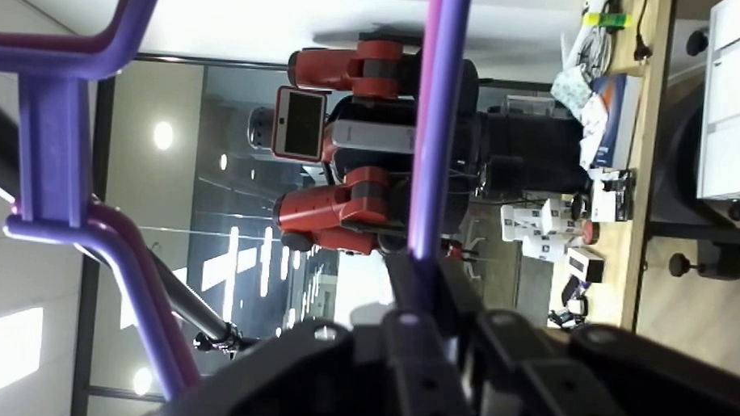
1 m: is the point at <34, 401> farther than that from the camera? Write 1 for yes and 0 for no.
1
I'd like to know how much farther the point at <98, 265> is than the point at <463, 125> from where the camera is.
0.69 m
Compute the norm of the vector from the point at <552, 30> to the point at <191, 9>.
1.30 m
i need the depth for the point at <710, 281>
2.26 m
Measure the straight-line distance from the point at <710, 281> to the point at <463, 125>.
1.05 m
What's the distance to the point at <355, 67> from the camera position?
2.23 m
Between the point at <98, 265> and the point at <34, 401>, what's the distance?
0.73 m
what is distance of the point at <552, 30> to the camera
2.12 m
